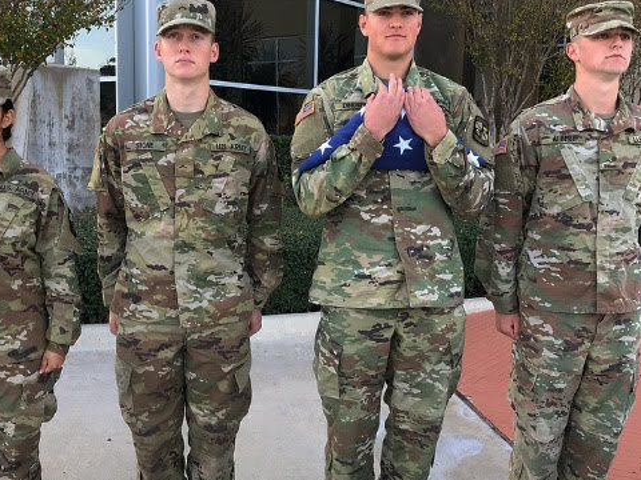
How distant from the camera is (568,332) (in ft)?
9.22

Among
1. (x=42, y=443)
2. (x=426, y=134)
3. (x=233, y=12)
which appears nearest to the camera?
(x=426, y=134)

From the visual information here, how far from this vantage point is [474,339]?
5.82 m

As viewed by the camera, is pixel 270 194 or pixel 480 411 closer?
pixel 270 194

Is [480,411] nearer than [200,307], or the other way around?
[200,307]

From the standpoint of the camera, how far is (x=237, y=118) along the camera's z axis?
9.11 feet

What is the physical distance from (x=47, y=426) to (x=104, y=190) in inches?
75.8

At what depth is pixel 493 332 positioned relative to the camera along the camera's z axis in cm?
597

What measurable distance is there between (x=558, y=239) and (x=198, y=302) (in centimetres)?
132

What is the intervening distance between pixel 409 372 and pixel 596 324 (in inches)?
27.7

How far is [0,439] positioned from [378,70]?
73.4 inches

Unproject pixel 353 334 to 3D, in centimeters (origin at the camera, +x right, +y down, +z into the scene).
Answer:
(11, 33, 270)

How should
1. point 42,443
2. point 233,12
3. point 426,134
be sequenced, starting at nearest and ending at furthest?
point 426,134
point 42,443
point 233,12

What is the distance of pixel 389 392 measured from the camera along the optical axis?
9.21ft

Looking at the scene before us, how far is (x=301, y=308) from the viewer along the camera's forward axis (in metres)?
6.10

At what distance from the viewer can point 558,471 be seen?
117 inches

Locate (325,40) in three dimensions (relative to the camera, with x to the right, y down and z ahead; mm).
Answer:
(70, -3261, 12691)

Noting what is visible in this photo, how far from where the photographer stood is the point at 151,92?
9824mm

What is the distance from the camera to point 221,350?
8.86 feet

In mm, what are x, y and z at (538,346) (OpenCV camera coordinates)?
(797, 389, 2848)

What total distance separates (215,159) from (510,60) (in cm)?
711

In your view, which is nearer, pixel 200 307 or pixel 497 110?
pixel 200 307

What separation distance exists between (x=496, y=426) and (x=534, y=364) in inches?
60.8
